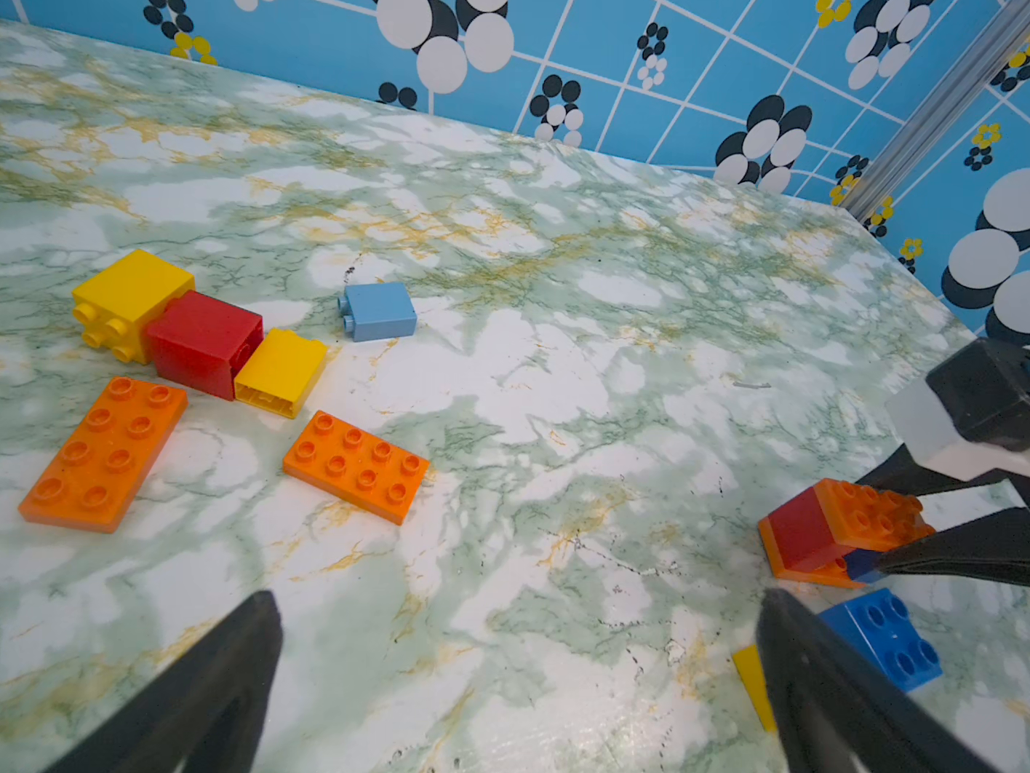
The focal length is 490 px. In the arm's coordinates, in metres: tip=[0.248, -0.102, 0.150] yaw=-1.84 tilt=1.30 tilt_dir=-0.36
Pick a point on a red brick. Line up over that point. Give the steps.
Red brick: at (204, 341)
Going straight down, the gripper lands at: (388, 751)
Error right in the image: about -0.120 m
Error up in the image: about 0.138 m
Image right, in the arm's axes = (cos(yaw), sin(yaw)) = (cos(-1.84), sin(-1.84)) = (-0.266, -0.964)
Image up, in the arm's axes = (-sin(yaw), cos(yaw)) = (0.964, -0.266)
Move = error right * image right + error up * image up = -0.120 * (-0.266, -0.964) + 0.138 * (0.964, -0.266) = (0.165, 0.079) m
Target = tip + move = (0.248, -0.102) + (0.165, 0.079) = (0.413, -0.023) m
Distance to move = sqrt(0.165^2 + 0.079^2) = 0.183 m
Lined up before moving (within 0.02 m)? 0.183 >= 0.02, so no
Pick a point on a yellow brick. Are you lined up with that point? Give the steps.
Yellow brick: at (131, 292)
Going straight down, the gripper lands at: (388, 751)
Error right in the image: about -0.161 m
Error up in the image: about 0.156 m
Image right, in the arm's axes = (cos(yaw), sin(yaw)) = (cos(-1.84), sin(-1.84)) = (-0.266, -0.964)
Image up, in the arm's axes = (-sin(yaw), cos(yaw)) = (0.964, -0.266)
Move = error right * image right + error up * image up = -0.161 * (-0.266, -0.964) + 0.156 * (0.964, -0.266) = (0.193, 0.114) m
Target = tip + move = (0.248, -0.102) + (0.193, 0.114) = (0.441, 0.012) m
Distance to move = sqrt(0.193^2 + 0.114^2) = 0.224 m
Lined up (within 0.02 m)? 0.224 >= 0.02, so no
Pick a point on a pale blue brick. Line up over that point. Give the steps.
Pale blue brick: at (381, 311)
Going straight down, the gripper lands at: (388, 751)
Error right in the image: about -0.043 m
Error up in the image: about 0.202 m
Image right, in the arm's axes = (cos(yaw), sin(yaw)) = (cos(-1.84), sin(-1.84)) = (-0.266, -0.964)
Image up, in the arm's axes = (-sin(yaw), cos(yaw)) = (0.964, -0.266)
Move = error right * image right + error up * image up = -0.043 * (-0.266, -0.964) + 0.202 * (0.964, -0.266) = (0.206, -0.012) m
Target = tip + move = (0.248, -0.102) + (0.206, -0.012) = (0.454, -0.114) m
Distance to move = sqrt(0.206^2 + (-0.012)^2) = 0.206 m
Lined up before moving (within 0.02 m)? 0.206 >= 0.02, so no
